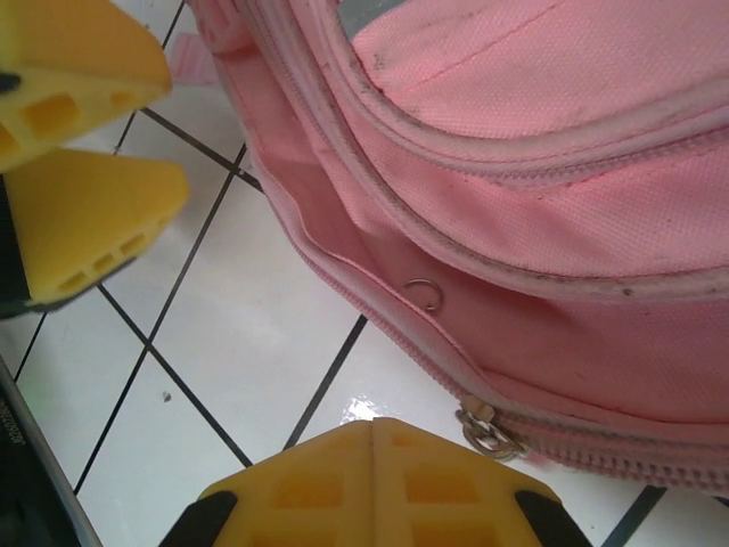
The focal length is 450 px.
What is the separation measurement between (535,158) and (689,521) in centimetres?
10.1

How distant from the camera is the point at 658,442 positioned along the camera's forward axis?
0.084 metres

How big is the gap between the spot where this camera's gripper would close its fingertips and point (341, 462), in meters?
0.022

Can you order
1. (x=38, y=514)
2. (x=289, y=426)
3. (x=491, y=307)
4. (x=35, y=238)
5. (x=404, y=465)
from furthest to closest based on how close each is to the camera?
(x=38, y=514) → (x=289, y=426) → (x=35, y=238) → (x=491, y=307) → (x=404, y=465)

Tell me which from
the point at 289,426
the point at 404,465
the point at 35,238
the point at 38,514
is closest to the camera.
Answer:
the point at 404,465

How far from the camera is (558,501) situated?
61mm

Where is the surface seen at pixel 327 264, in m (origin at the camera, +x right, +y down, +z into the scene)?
(-0.009, -0.003, 0.116)

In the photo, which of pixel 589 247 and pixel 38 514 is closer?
pixel 589 247

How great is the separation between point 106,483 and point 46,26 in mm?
227

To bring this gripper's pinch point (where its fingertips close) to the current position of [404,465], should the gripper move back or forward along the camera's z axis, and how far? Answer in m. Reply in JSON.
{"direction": "back", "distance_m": 0.022}

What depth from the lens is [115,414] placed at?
236 millimetres

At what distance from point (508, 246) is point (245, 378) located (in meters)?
0.134

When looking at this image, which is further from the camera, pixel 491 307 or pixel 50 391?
pixel 50 391

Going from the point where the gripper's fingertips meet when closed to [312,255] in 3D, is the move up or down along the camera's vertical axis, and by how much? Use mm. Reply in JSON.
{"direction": "up", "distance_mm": 40}

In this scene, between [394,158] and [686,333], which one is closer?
[686,333]

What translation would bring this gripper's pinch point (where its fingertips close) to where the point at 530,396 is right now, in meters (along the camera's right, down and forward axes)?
(0.035, -0.008, 0.006)

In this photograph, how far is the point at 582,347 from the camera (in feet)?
0.317

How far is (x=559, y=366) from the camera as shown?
9.8 centimetres

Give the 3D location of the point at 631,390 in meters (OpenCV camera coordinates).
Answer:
(0.054, 0.023, 0.091)

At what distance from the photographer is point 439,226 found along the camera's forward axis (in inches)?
4.30

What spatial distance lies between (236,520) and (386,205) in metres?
0.081

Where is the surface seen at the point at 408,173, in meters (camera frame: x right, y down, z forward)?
(0.011, -0.026, 0.113)

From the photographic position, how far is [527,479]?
66mm

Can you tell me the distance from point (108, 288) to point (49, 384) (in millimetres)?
78

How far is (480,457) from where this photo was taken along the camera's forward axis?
0.072 m

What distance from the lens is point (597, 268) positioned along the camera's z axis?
3.52 inches

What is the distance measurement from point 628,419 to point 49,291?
168 millimetres
